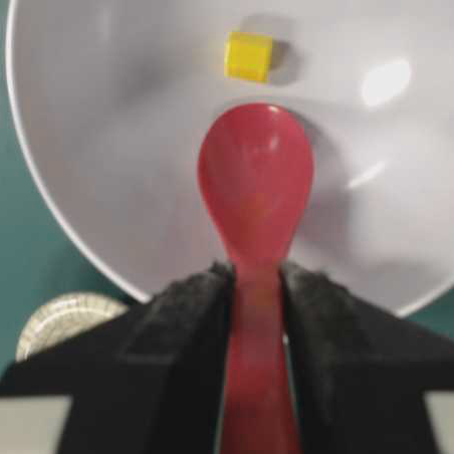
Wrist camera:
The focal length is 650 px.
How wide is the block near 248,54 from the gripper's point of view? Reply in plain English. To fit around the block near 248,54, the fingers should spread 1.6 centimetres.
